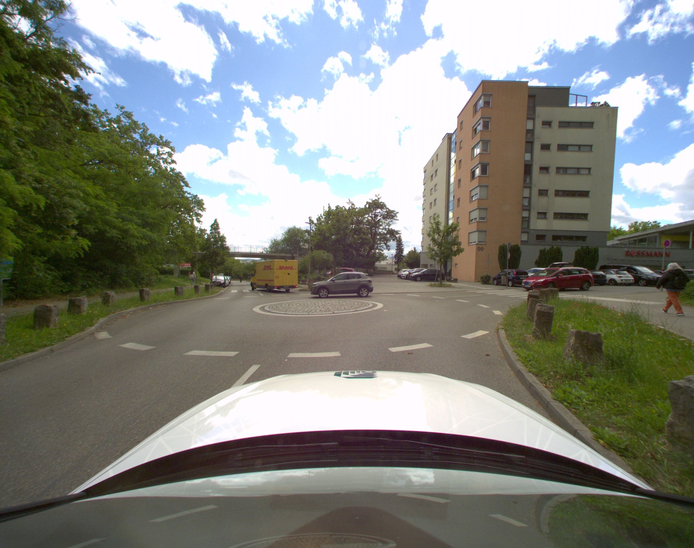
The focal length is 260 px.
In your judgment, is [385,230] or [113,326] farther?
[385,230]

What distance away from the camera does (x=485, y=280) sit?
2608 cm

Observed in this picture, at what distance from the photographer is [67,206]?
8.01m

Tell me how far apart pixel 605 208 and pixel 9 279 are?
161 feet

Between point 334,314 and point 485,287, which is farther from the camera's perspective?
point 485,287

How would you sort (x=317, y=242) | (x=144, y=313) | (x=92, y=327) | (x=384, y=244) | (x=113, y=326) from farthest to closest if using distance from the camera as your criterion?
(x=384, y=244), (x=317, y=242), (x=144, y=313), (x=113, y=326), (x=92, y=327)

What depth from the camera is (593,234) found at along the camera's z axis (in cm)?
3164

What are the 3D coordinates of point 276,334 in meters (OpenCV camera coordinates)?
(-1.86, 1.50, 6.42)

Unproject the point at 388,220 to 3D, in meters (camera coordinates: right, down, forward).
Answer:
(7.80, -10.75, 54.84)

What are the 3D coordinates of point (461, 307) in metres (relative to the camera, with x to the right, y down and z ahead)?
(4.64, 1.46, 10.99)

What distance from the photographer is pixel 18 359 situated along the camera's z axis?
4.41 m

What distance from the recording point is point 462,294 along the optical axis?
55.3 ft

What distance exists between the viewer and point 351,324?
7.50m

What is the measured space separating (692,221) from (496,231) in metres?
23.5

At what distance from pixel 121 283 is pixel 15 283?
7.70m

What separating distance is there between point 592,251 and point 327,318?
32452mm

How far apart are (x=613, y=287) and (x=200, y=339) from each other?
28.0 metres

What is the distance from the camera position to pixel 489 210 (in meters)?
31.6

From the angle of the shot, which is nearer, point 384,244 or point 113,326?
point 113,326

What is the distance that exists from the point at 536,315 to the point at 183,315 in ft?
35.9

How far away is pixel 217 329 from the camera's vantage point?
279 inches

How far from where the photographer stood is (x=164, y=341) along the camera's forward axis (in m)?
5.85

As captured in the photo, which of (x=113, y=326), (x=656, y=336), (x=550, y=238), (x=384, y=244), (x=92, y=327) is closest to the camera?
(x=656, y=336)
